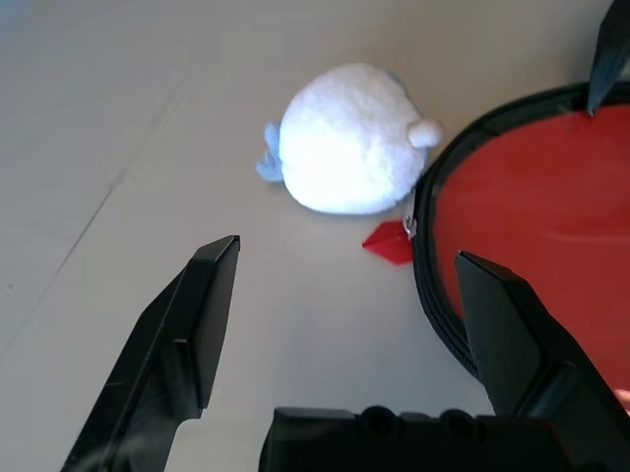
Q: How far do you reckon the spot at [242, 133] is from the white plush ball at pixel [349, 138] (meters)?
A: Straight line: 0.116 meters.
Q: Distance of the spot at [429, 32] from the lens (meters)?
A: About 0.276 meters.
Q: Compute the depth of the white plush ball at pixel [349, 138] in camera coordinates. Use meters.
A: Approximately 0.207 meters.
Q: Is the spot at [629, 123] less than 0.4 meters away from where the picture was taken?
A: Yep
Q: Quick one: depth of the spot at [242, 133] (meters)?
A: Close to 0.293 meters.
